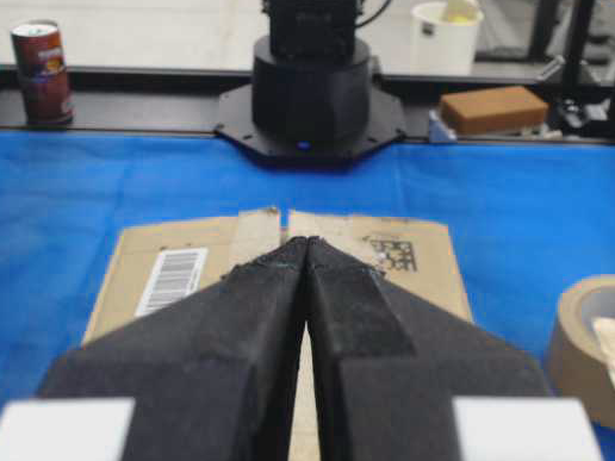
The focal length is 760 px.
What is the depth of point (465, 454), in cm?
6.4
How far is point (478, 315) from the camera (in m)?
0.580
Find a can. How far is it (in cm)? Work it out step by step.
Position in the image: (42, 69)
Opposite edges: (33, 21), (52, 128)
Span in the image = sqrt((52 - 33)^2 + (128 - 21)^2) = 109 px
Actual span: about 12.2 cm
Depth = focal length * actual span / span in the image = 760 * 12.2 / 109 = 85.1 cm
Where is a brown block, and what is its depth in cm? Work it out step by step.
Position in the image: (494, 108)
Opposite edges: (443, 116), (547, 106)
Span in the image = sqrt((547 - 443)^2 + (116 - 106)^2) = 104 px
Actual span: about 11.9 cm
Depth = focal length * actual span / span in the image = 760 * 11.9 / 104 = 87.0 cm
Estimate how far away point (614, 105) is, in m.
0.854
